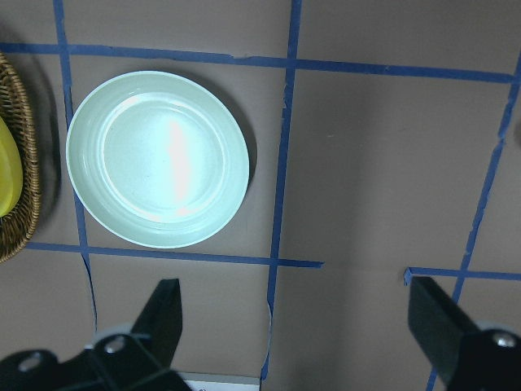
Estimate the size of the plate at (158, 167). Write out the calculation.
Actual span ≈ 19.5 cm
Edges: (90, 93), (223, 226)
Span in pixels = √((223 - 90)² + (226 - 93)²) = 188 px
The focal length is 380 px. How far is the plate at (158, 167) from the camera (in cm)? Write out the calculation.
Depth = focal length × actual span / span in pixels = 380 × 19.5 / 188 = 39.4 cm
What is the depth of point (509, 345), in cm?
9.6
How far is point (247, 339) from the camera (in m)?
0.52
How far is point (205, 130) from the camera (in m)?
0.41
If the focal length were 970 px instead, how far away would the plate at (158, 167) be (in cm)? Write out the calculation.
Depth = focal length × actual span / span in pixels = 970 × 19.5 / 188 = 100.6 cm
